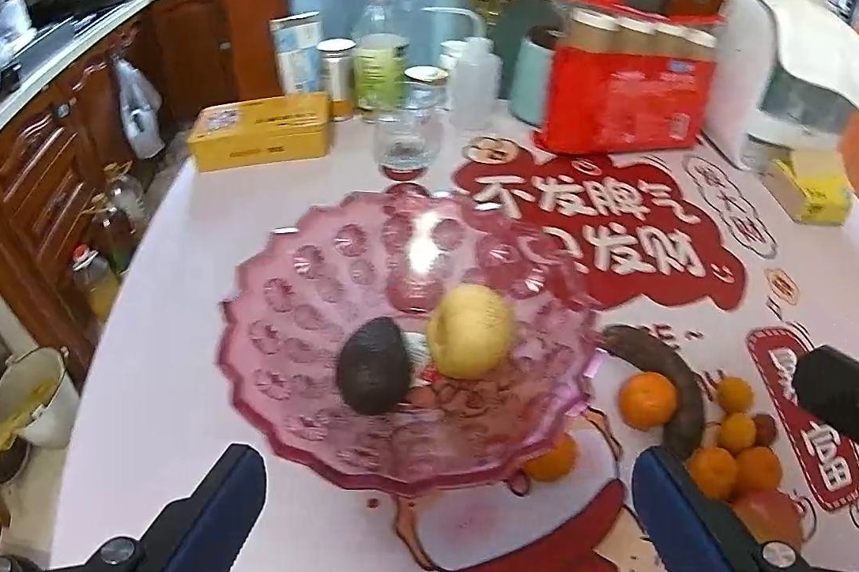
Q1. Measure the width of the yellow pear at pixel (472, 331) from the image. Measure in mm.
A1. roughly 61 mm

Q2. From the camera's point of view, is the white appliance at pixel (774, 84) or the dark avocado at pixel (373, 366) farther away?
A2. The white appliance is further away.

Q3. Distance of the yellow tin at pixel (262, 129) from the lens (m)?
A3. 0.541 m.

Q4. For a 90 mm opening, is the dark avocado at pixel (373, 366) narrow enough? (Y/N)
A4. Y

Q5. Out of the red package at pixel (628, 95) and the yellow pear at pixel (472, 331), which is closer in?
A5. It's the yellow pear.

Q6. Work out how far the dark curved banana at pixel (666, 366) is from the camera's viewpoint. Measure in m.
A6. 0.370 m from the camera.

